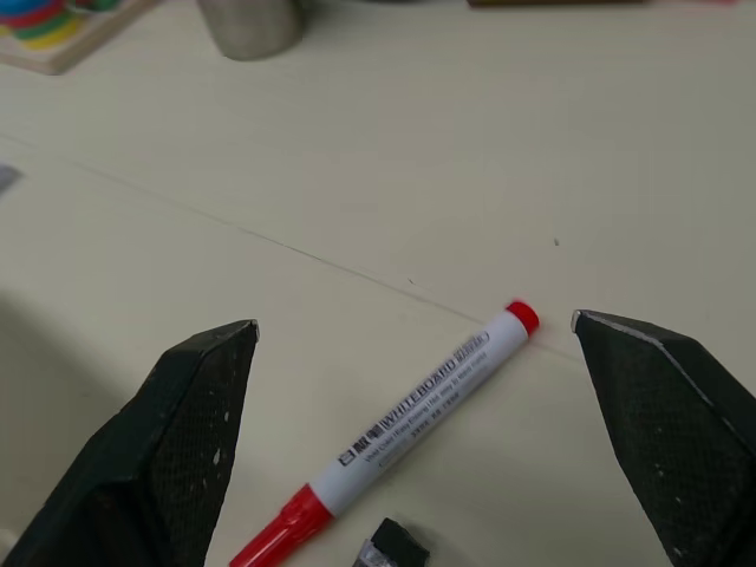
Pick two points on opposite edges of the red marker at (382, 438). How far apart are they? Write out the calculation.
Real size ≈ 1.4 cm
Opposite edges: (372, 427), (398, 456)
Size in the image = √((398 − 372)² + (456 − 427)²) = 39 px
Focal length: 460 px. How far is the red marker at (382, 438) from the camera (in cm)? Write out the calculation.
Distance = focal length × real size ÷ size in the image = 460 × 1.4 ÷ 39 = 16.5 cm
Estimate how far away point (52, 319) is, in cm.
23.7
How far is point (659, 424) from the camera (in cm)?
7.2
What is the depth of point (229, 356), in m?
0.09
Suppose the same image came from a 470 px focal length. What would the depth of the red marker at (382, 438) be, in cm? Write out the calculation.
Distance = focal length × real size ÷ size in the image = 470 × 1.4 ÷ 39 = 16.9 cm
